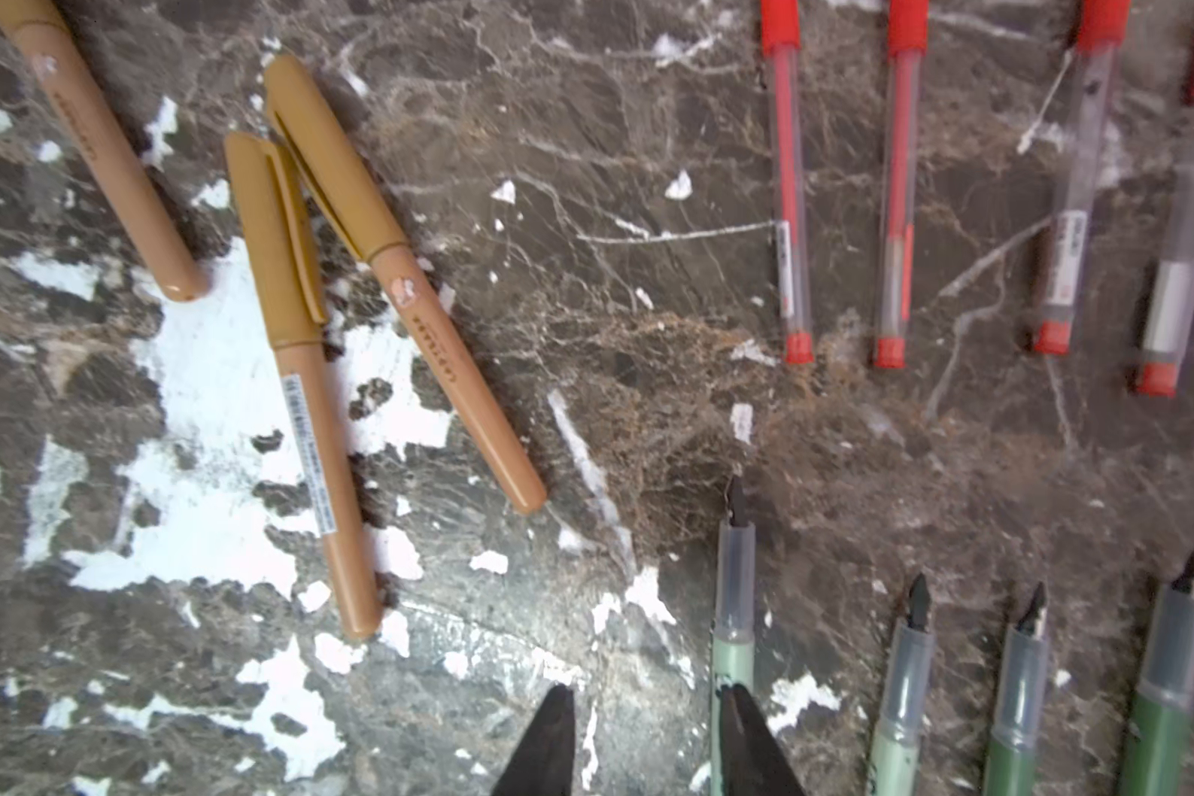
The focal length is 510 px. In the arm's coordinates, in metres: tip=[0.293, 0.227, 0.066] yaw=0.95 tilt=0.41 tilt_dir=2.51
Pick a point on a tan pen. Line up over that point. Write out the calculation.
Tan pen: at (345, 191)
Going straight down, the gripper lands at: (644, 551)
Offset right in the picture ≈ -0.084 m
Offset up in the picture ≈ 0.097 m
Picture right, in the arm's axes = (cos(yaw), sin(yaw)) = (cos(0.95), sin(0.95)) = (0.582, 0.813)
Picture up, in the arm's axes = (-sin(yaw), cos(yaw)) = (-0.813, 0.582)
Move = offset right × picture right + offset up × picture up = -0.084 × (0.582, 0.813) + 0.097 × (-0.813, 0.582) = (-0.128, -0.012) m
New position = tip + move = (0.293, 0.227) + (-0.128, -0.012) = (0.165, 0.215) m
Distance to move = √((-0.128)² + (-0.012)²) = 0.129 m
Lined up already (within 0.02 m)? 0.129 ≥ 0.02, so no
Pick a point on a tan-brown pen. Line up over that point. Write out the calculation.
Tan-brown pen: at (260, 166)
Going straight down, the gripper lands at: (644, 551)
Offset right in the picture ≈ -0.108 m
Offset up in the picture ≈ 0.103 m
Picture right, in the arm's axes = (cos(yaw), sin(yaw)) = (cos(0.95), sin(0.95)) = (0.582, 0.813)
Picture up, in the arm's axes = (-sin(yaw), cos(yaw)) = (-0.813, 0.582)
Move = offset right × picture right + offset up × picture up = -0.108 × (0.582, 0.813) + 0.103 × (-0.813, 0.582) = (-0.147, -0.028) m
New position = tip + move = (0.293, 0.227) + (-0.147, -0.028) = (0.146, 0.199) m
Distance to move = √((-0.147)² + (-0.028)²) = 0.150 m
Lined up already (within 0.02 m)? 0.150 ≥ 0.02, so no
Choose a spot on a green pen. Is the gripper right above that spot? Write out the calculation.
Green pen: at (1158, 733)
Going straight down, the gripper lands at: (644, 551)
Offset right in the picture ≈ 0.149 m
Offset up in the picture ≈ -0.045 m
Picture right, in the arm's axes = (cos(yaw), sin(yaw)) = (cos(0.95), sin(0.95)) = (0.582, 0.813)
Picture up, in the arm's axes = (-sin(yaw), cos(yaw)) = (-0.813, 0.582)
Move = offset right × picture right + offset up × picture up = 0.149 × (0.582, 0.813) + (-0.045) × (-0.813, 0.582) = (0.123, 0.095) m
New position = tip + move = (0.293, 0.227) + (0.123, 0.095) = (0.416, 0.322) m
Distance to move = √(0.123² + 0.095²) = 0.155 m
Lined up (within 0.02 m)? 0.155 ≥ 0.02, so no
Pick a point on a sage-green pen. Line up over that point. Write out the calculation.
Sage-green pen: at (912, 646)
Going straight down, the gripper lands at: (644, 551)
Offset right in the picture ≈ 0.078 m
Offset up in the picture ≈ -0.022 m
Picture right, in the arm's axes = (cos(yaw), sin(yaw)) = (cos(0.95), sin(0.95)) = (0.582, 0.813)
Picture up, in the arm's axes = (-sin(yaw), cos(yaw)) = (-0.813, 0.582)
Move = offset right × picture right + offset up × picture up = 0.078 × (0.582, 0.813) + (-0.022) × (-0.813, 0.582) = (0.063, 0.051) m
New position = tip + move = (0.293, 0.227) + (0.063, 0.051) = (0.356, 0.278) m
Distance to move = √(0.063² + 0.051²) = 0.081 m
Lined up already (within 0.02 m)? 0.081 ≥ 0.02, so no
